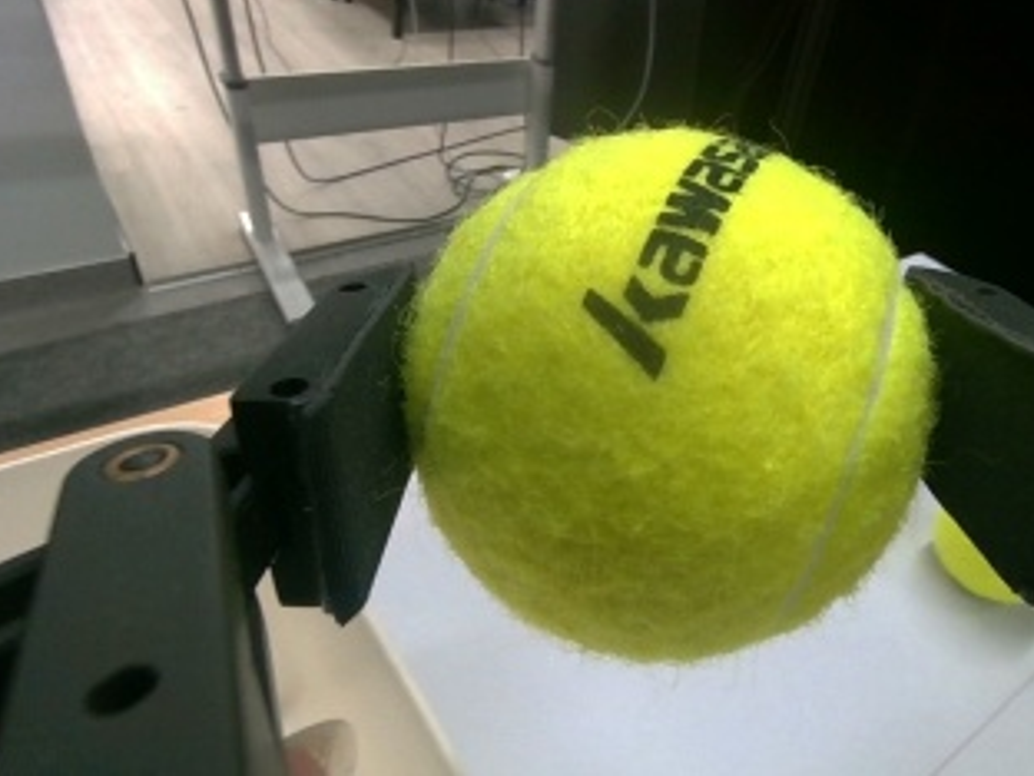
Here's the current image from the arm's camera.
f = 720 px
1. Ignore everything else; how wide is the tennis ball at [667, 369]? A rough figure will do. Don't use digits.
Three inches.
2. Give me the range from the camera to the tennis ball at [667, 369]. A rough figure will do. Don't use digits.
Three inches.
